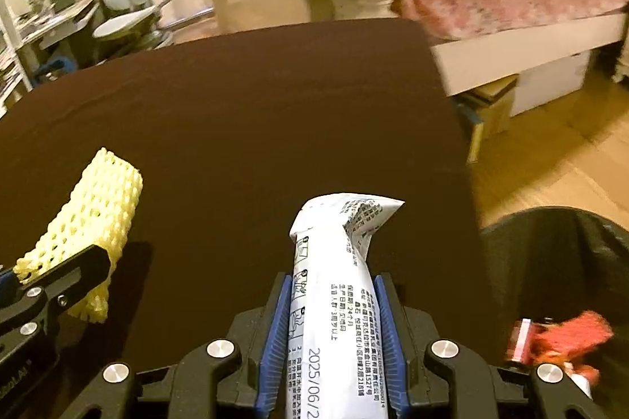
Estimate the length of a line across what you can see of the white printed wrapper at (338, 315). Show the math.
Physical size ≈ 2.6 cm
Edges: (290, 312), (379, 318)
Size in the image = √((379 - 290)² + (318 - 312)²) = 89 px
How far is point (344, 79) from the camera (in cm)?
29.1
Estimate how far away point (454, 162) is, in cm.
20.6
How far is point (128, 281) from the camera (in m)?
0.172
